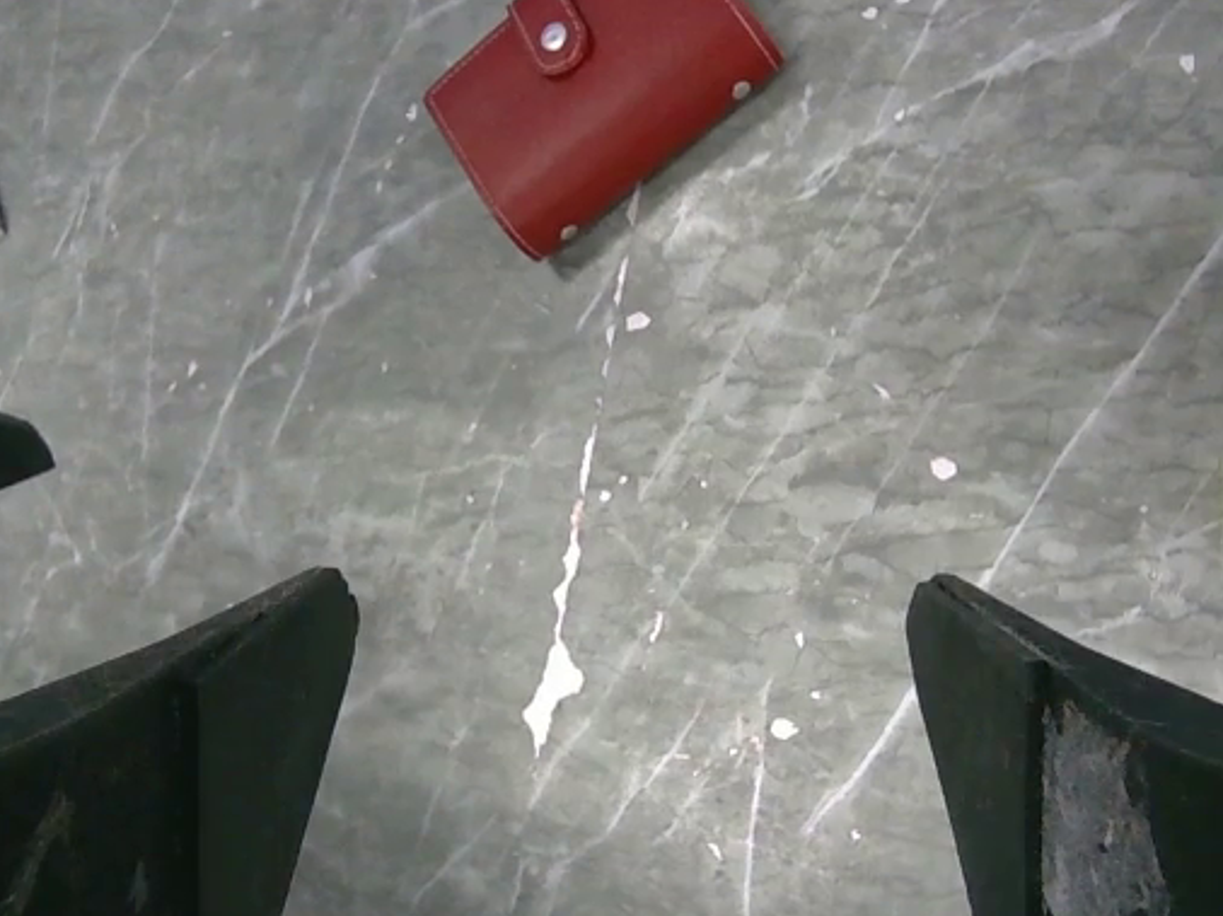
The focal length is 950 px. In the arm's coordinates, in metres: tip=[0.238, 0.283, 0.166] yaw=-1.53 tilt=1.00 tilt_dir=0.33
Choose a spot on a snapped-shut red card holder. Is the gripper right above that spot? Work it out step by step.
Snapped-shut red card holder: pixel (629, 49)
Spot straight below the gripper: (862, 561)
Offset right in the image ≈ -0.067 m
Offset up in the image ≈ 0.163 m
Image right, in the arm's axes = (cos(yaw), sin(yaw)) = (cos(-1.53), sin(-1.53)) = (0.041, -0.999)
Image up, in the arm's axes = (-sin(yaw), cos(yaw)) = (0.999, 0.041)
Move = offset right × image right + offset up × image up = -0.067 × (0.041, -0.999) + 0.163 × (0.999, 0.041) = (0.160, 0.074) m
Target = tip + move = (0.238, 0.283) + (0.160, 0.074) = (0.398, 0.357) m
Length of the move = √(0.160² + 0.074²) = 0.176 m
Lined up (within 0.02 m)? 0.176 ≥ 0.02, so no
